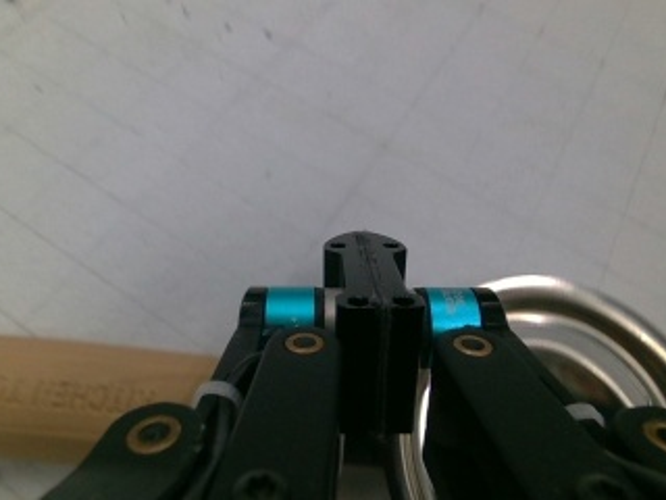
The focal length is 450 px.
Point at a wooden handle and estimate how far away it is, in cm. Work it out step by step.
Location: (11, 396)
Endpoints: (36, 457), (46, 340)
Size in the image = √((46 - 36)² + (457 - 340)²) = 117 px
Actual size ≈ 2.2 cm
Distance = focal length · actual size / size in the image = 450 · 2.2 / 117 = 8.5 cm
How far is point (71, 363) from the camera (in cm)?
9.1
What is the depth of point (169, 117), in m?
0.14
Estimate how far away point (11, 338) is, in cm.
9.5
